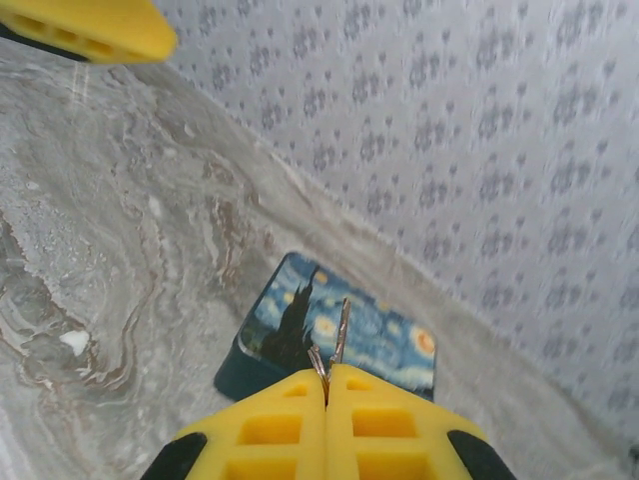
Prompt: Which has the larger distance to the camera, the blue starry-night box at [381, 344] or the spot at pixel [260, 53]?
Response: spot at pixel [260, 53]

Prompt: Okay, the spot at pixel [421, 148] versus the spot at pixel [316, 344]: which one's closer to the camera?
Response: spot at pixel [316, 344]

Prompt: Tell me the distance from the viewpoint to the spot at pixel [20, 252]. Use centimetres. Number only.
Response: 33.1

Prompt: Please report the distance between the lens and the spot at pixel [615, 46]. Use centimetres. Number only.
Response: 42.4

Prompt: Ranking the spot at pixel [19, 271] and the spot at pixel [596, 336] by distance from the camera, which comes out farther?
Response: spot at pixel [596, 336]

